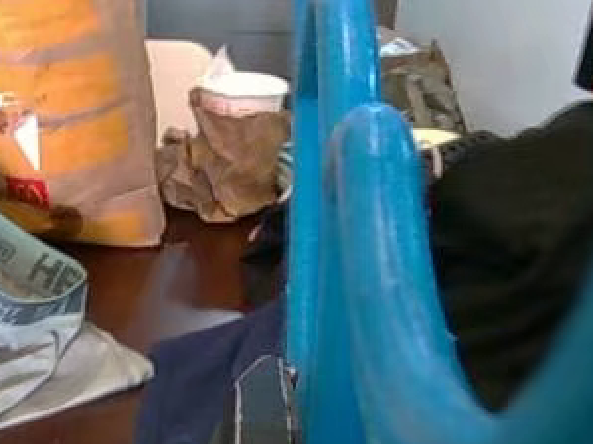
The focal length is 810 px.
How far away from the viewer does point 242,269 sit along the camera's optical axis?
60.9 cm

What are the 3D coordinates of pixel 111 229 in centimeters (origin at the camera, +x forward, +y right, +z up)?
(62.6, -14.2, -0.7)

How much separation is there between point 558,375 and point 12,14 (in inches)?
22.10

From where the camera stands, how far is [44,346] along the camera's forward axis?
0.45 metres

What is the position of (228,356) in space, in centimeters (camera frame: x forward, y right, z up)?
(46.6, -3.9, -7.8)

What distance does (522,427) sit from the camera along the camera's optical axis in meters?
0.05

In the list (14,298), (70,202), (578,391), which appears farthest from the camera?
(70,202)

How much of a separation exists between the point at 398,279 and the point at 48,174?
0.57m

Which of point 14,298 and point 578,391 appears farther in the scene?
point 14,298

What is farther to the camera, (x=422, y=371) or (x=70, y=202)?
(x=70, y=202)

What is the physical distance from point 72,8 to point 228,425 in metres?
0.52

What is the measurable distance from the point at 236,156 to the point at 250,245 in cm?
9.4

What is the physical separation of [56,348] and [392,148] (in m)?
0.41

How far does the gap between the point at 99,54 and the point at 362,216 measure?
54.4 centimetres

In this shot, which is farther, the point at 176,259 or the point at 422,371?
the point at 176,259

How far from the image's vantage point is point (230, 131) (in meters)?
0.70

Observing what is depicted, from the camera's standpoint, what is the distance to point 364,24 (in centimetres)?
10.0

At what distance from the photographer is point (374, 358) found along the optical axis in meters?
0.06

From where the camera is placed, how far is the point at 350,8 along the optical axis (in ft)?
0.30

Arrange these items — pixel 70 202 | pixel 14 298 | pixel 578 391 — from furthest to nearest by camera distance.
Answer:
pixel 70 202 > pixel 14 298 > pixel 578 391

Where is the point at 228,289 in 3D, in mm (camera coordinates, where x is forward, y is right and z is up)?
(580, -48, -49)

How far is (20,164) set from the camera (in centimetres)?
59.3

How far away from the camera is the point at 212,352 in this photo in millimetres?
468
